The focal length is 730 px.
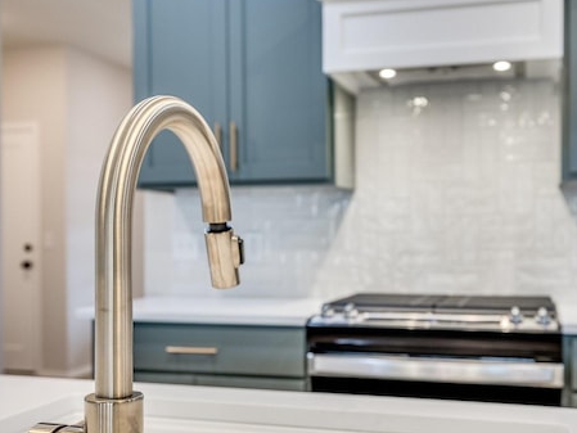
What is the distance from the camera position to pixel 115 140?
1.97 feet

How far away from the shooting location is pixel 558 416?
1.08m

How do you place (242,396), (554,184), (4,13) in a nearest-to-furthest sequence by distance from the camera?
(242,396) → (554,184) → (4,13)

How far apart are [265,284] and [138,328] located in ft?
2.26

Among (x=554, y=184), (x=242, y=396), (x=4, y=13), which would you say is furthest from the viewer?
(x=4, y=13)

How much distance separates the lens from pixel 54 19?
16.8ft

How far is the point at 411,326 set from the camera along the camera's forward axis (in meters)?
2.42

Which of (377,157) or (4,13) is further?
(4,13)

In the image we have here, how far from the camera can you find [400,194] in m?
3.13

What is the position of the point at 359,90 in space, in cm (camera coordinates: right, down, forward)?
(31, -54, 318)

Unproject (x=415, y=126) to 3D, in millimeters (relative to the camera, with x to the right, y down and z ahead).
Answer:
(544, -384, 3118)

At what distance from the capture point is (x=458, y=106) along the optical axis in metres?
3.05

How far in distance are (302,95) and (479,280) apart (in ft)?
3.46

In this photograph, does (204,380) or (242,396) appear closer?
(242,396)

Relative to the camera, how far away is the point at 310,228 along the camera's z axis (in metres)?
3.24

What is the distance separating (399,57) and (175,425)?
5.85 feet

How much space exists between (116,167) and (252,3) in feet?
8.17

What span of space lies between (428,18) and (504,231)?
3.09 feet

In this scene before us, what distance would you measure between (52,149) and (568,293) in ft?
13.6

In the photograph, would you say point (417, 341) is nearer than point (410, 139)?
Yes

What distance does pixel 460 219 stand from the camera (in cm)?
304

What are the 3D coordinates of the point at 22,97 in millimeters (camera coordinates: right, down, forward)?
(-2065, -926, 5806)

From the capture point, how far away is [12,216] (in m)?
5.83
